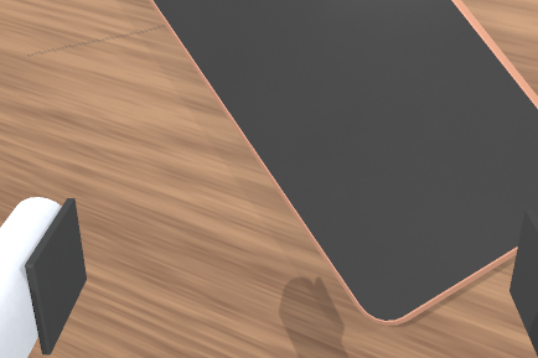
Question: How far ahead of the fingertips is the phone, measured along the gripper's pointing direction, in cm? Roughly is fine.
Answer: 8cm.

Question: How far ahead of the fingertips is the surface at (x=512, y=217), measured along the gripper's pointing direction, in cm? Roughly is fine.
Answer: 5cm.

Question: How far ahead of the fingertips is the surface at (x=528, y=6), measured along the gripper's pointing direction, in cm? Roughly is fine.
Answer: 8cm.

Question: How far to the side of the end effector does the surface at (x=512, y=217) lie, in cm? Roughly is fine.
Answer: Right 6cm.

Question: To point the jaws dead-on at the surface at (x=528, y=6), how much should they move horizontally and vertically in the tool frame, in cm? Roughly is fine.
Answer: Right 6cm, up 2cm.

